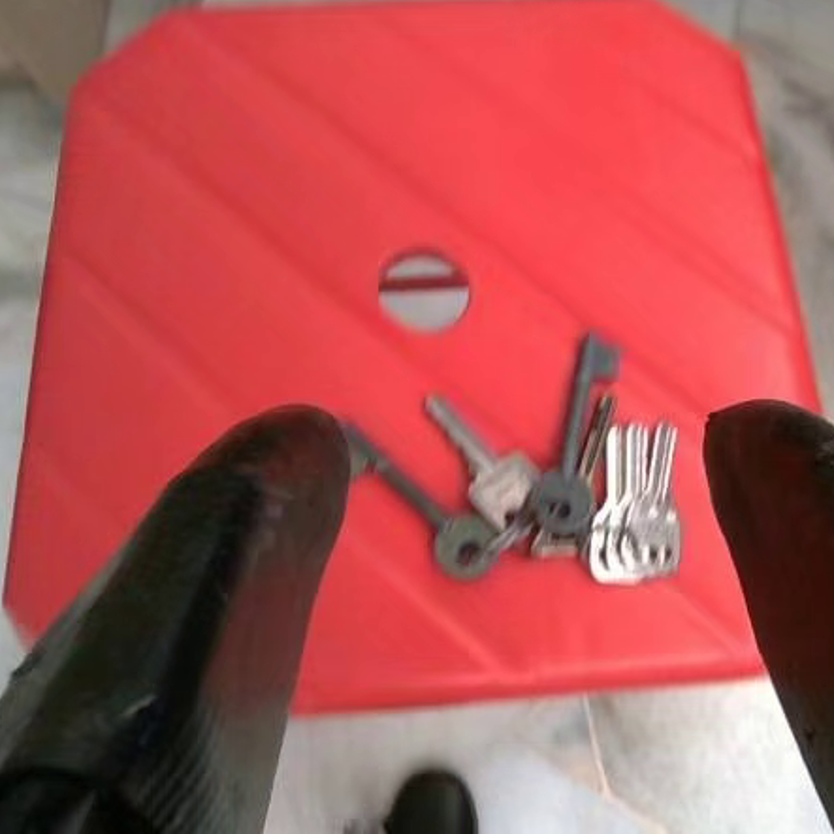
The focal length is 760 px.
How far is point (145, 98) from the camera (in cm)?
28.9
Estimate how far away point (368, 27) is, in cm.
30.1
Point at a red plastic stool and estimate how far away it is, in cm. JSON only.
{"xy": [275, 177], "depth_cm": 27.7}
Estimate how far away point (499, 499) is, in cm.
23.3
